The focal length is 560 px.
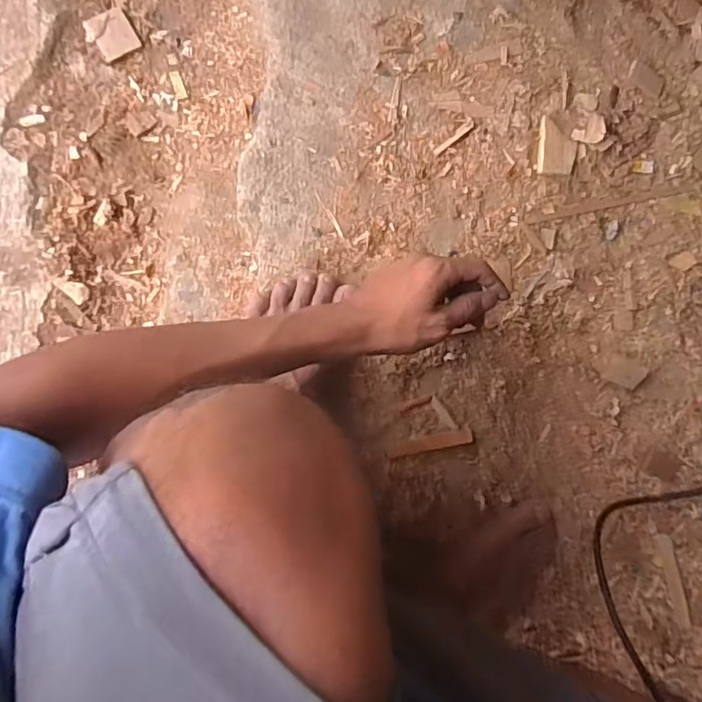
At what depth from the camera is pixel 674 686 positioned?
0.70 meters

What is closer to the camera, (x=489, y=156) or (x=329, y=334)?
(x=329, y=334)

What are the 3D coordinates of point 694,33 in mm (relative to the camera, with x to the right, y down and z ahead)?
(356, -327, 487)

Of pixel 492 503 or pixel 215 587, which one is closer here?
pixel 215 587

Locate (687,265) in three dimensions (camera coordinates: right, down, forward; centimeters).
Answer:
(36.0, -9.3, 55.6)

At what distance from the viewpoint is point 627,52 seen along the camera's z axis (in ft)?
1.63

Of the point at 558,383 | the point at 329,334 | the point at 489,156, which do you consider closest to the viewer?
the point at 329,334

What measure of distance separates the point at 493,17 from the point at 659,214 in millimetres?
272

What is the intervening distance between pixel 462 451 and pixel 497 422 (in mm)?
49

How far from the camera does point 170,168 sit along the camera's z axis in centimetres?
53.7

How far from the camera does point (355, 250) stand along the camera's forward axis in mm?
541

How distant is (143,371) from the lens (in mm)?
354

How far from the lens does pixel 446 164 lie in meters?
0.52

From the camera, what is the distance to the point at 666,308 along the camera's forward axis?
57.3cm

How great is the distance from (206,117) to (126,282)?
17.9 centimetres

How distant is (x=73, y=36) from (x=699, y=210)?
649 millimetres

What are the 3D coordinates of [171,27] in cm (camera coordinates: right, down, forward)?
(-17.1, -31.0, 49.9)

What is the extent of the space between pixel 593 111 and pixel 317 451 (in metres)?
0.48

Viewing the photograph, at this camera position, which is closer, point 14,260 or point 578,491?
point 14,260

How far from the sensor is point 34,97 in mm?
511

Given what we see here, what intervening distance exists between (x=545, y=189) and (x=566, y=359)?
18.6cm

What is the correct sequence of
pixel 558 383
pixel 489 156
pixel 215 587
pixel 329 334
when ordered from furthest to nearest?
pixel 558 383 > pixel 489 156 > pixel 329 334 > pixel 215 587

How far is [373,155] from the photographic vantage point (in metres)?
0.52
